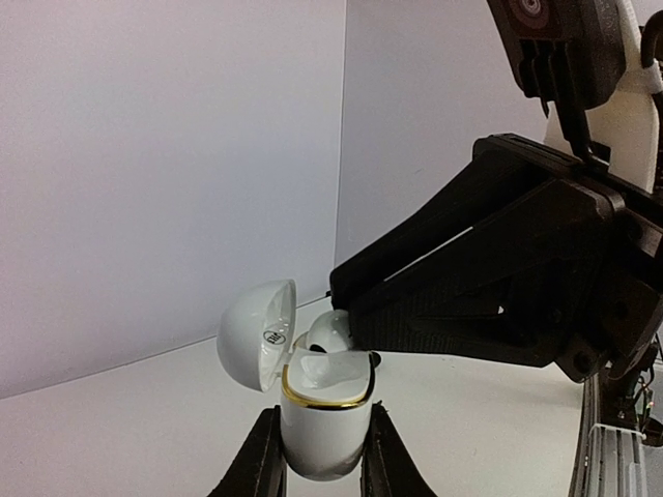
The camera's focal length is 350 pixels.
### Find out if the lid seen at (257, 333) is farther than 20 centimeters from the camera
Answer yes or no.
no

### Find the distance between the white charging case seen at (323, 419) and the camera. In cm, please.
6.9

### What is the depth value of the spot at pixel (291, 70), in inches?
31.4

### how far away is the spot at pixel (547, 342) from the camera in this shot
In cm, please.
9.4

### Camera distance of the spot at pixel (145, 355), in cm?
62.4

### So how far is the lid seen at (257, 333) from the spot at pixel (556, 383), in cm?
70.2

